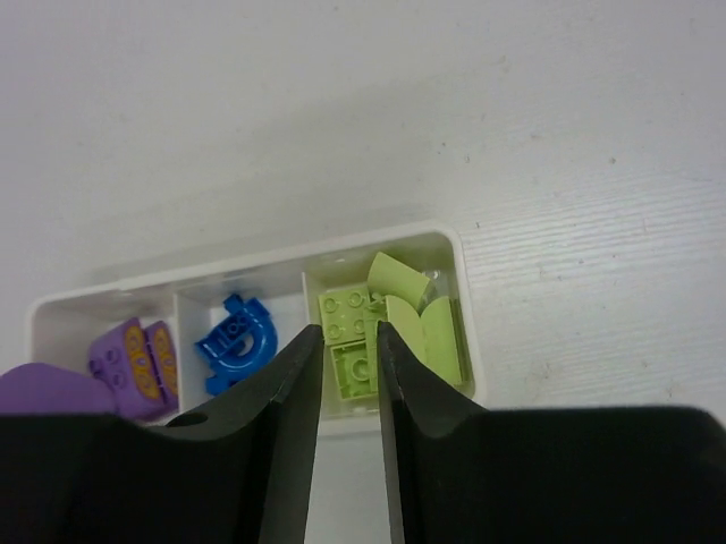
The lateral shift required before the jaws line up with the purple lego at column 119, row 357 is 15.1 centimeters to the left.
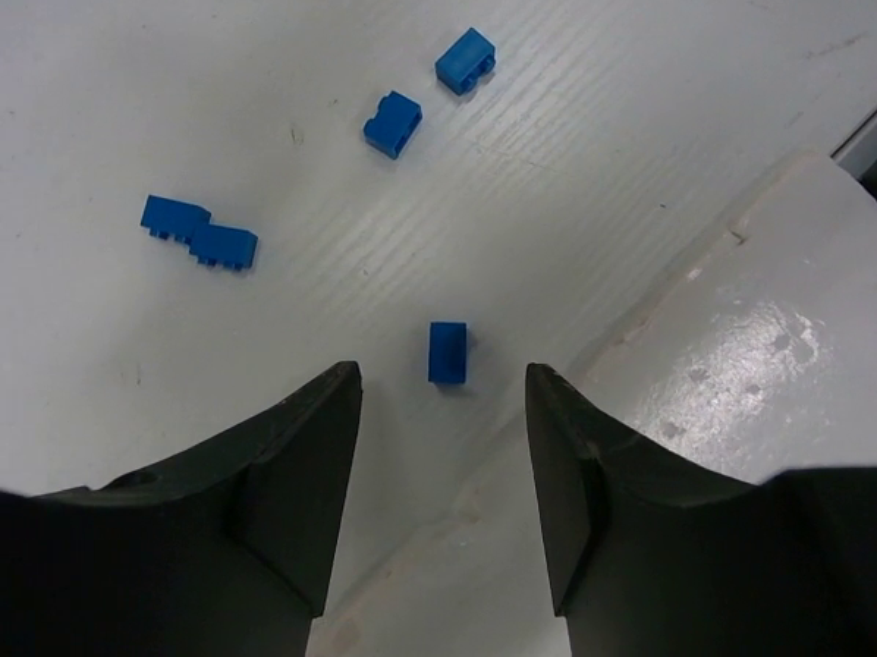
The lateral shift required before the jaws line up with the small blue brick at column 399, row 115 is 1.5 centimeters to the left.
